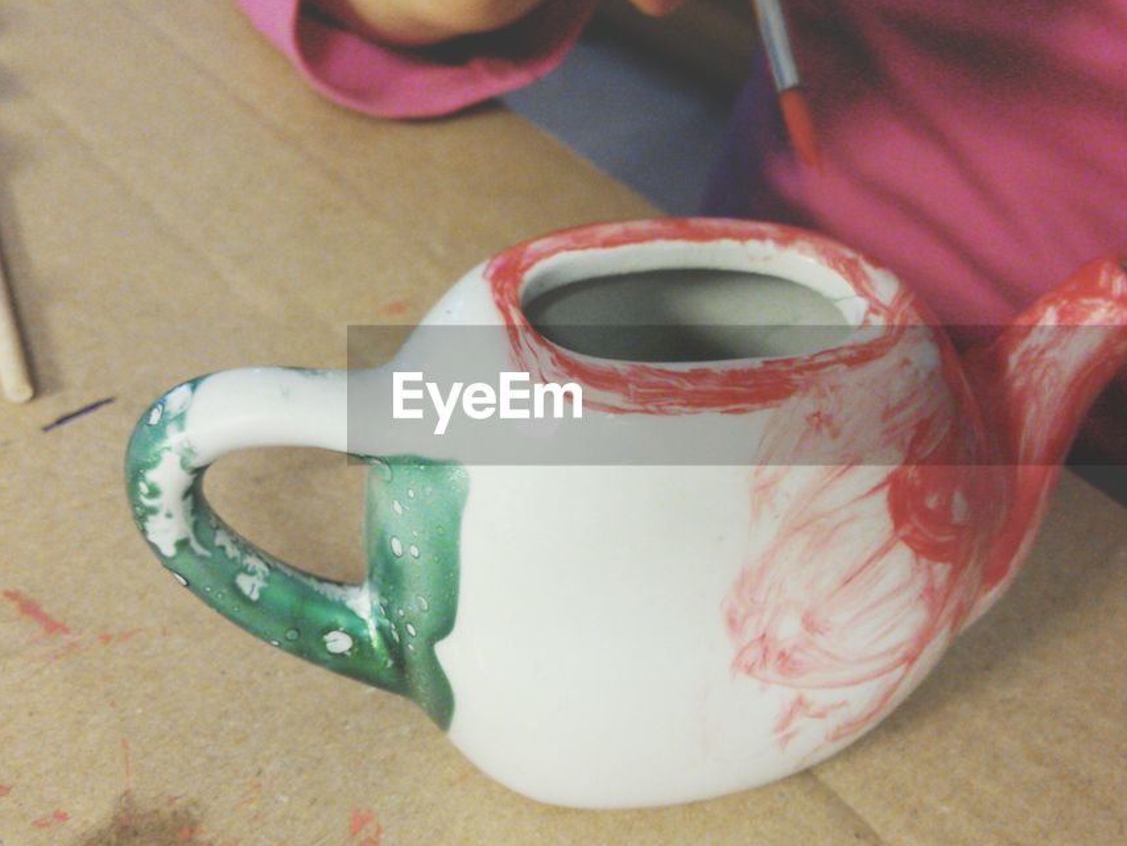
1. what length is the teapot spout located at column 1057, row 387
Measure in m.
0.052 m
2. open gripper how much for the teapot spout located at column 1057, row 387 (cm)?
1.7 cm
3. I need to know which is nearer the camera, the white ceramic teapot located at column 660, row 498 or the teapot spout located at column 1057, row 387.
the white ceramic teapot
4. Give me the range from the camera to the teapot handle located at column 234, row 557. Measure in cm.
23.7 cm
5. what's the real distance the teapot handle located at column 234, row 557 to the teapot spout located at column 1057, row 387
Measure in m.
0.111 m
